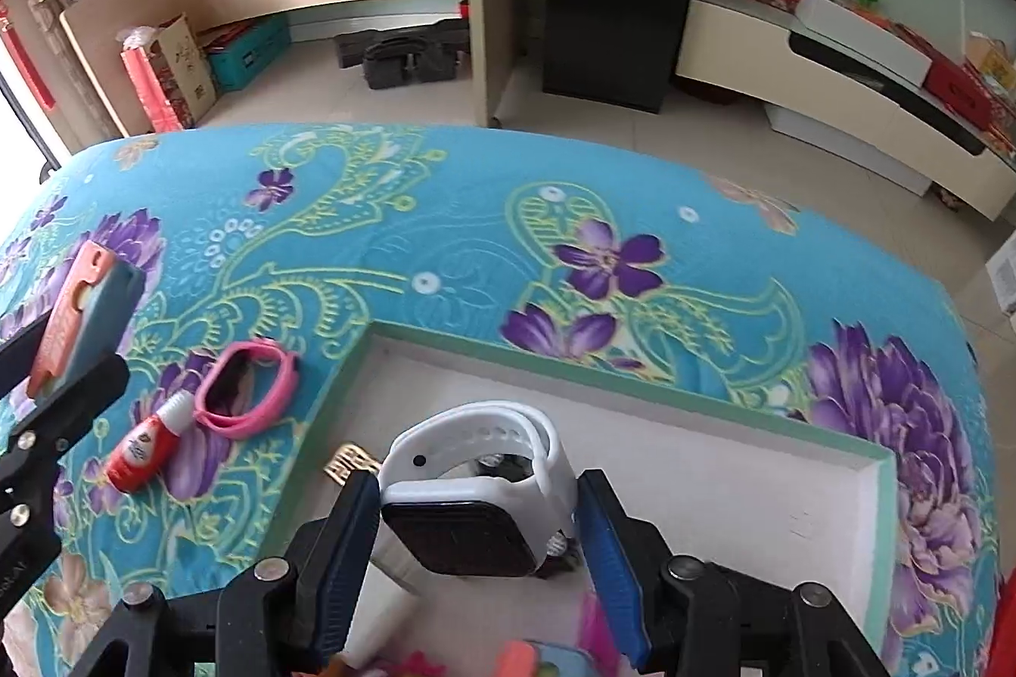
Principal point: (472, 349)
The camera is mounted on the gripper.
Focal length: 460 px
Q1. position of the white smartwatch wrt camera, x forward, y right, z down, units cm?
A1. [10.2, -0.2, 3.8]

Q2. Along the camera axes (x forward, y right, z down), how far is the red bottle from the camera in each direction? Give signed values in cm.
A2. [21.5, -18.1, 4.5]

